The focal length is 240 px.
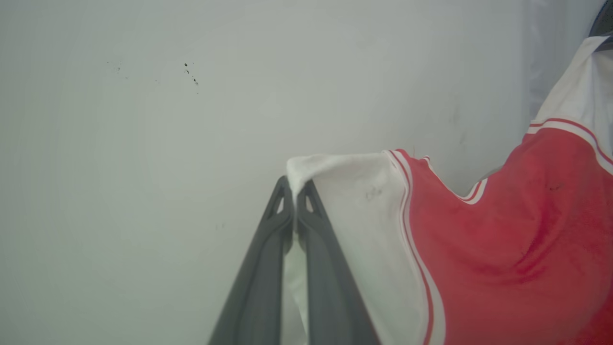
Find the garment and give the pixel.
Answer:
[503,249]

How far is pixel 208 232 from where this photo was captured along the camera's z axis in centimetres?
44.1

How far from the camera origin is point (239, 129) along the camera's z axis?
1.379 feet

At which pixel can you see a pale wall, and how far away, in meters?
[167,120], 0.372 meters

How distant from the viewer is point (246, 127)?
424mm

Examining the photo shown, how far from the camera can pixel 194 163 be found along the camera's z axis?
407 millimetres

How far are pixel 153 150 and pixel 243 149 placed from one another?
0.470 feet

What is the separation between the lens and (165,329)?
1.502 feet

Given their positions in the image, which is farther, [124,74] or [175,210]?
[175,210]

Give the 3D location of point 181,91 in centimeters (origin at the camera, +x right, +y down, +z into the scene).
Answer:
(-19.9, -11.7, 37.0)

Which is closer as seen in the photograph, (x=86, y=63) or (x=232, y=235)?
(x=86, y=63)

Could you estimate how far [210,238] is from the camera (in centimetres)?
44.4

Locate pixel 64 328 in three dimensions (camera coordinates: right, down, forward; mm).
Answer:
(-436, 295, 384)

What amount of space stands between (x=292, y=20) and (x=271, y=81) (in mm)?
111

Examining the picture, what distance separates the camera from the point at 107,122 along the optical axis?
0.341 m

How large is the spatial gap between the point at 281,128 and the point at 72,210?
14.42 inches

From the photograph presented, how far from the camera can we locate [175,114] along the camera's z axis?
1.227 feet

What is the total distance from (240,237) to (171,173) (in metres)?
0.178
